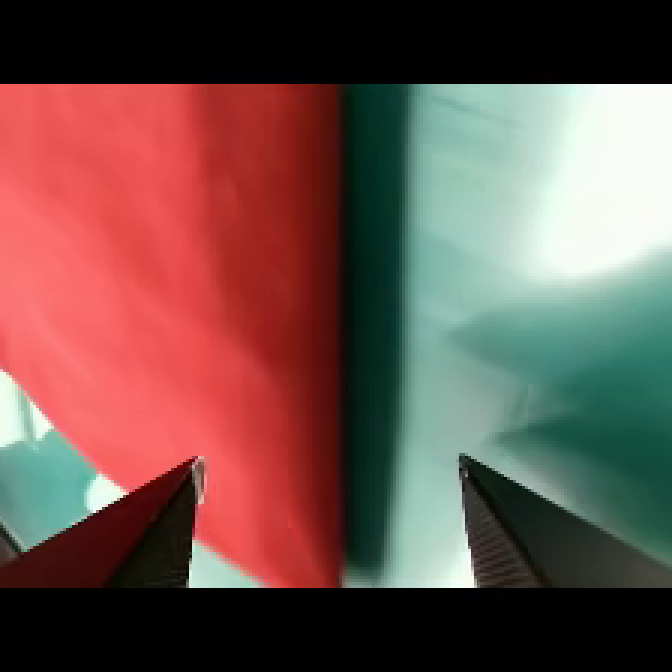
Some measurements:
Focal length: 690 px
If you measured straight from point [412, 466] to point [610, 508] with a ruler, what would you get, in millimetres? Close to 53 mm.
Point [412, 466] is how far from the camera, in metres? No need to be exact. I'd estimate 0.19 m.
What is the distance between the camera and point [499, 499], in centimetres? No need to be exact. The camera is 14 cm from point [499, 499].
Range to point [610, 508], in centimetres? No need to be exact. Looks like 15 cm.
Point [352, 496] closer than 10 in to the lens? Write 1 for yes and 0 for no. 1
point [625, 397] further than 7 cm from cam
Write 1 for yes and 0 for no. 1
